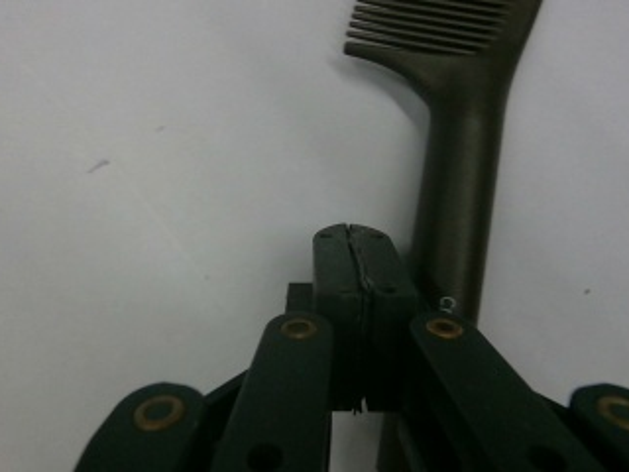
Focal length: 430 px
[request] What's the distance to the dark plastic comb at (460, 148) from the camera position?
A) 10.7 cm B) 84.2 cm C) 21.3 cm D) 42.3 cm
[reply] A
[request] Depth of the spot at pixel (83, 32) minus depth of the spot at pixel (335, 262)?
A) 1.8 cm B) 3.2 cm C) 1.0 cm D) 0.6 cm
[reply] B
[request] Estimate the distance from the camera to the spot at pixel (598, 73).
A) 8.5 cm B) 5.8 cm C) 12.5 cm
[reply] C
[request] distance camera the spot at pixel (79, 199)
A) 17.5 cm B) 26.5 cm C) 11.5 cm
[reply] C
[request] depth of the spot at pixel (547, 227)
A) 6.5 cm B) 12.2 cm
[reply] B
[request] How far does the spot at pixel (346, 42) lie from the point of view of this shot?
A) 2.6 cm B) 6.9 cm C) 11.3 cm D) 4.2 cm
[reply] C
